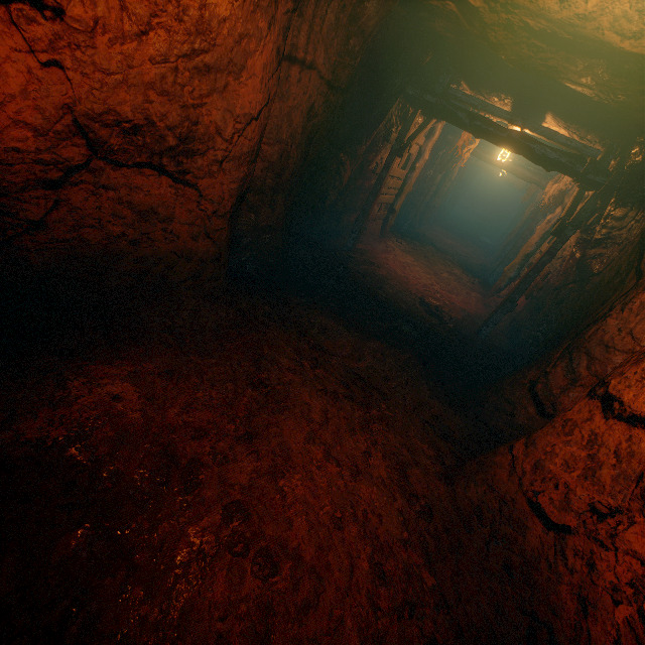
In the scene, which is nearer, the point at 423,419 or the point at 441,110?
the point at 423,419

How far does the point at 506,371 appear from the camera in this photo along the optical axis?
6938 mm

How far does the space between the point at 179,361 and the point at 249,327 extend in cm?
118

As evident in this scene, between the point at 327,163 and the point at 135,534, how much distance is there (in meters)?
6.72

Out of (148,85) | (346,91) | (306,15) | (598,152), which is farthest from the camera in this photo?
(598,152)

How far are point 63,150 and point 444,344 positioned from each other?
22.1 feet

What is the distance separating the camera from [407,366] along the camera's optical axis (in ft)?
17.7

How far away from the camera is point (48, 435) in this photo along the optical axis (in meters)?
2.49

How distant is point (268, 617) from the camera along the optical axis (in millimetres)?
2150

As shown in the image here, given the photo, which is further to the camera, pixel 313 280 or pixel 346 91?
pixel 313 280

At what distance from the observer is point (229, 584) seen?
7.25ft

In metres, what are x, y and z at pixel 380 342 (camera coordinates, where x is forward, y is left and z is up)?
(5.68, -1.02, -0.35)

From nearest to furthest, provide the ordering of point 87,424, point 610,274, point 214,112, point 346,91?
point 87,424 → point 214,112 → point 610,274 → point 346,91

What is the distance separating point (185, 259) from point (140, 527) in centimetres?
301

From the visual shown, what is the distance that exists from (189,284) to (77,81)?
2342 millimetres

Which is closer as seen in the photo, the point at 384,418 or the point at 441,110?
the point at 384,418

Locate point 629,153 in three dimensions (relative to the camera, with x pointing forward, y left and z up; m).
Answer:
(5.79, -5.50, 3.03)

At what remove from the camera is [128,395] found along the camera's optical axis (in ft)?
9.82

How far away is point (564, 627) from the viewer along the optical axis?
7.80 ft

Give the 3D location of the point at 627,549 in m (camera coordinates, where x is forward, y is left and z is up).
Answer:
(2.30, -2.18, -1.62)

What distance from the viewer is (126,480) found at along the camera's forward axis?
252 centimetres

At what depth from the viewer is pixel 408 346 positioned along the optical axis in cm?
582

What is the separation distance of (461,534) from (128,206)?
499 cm
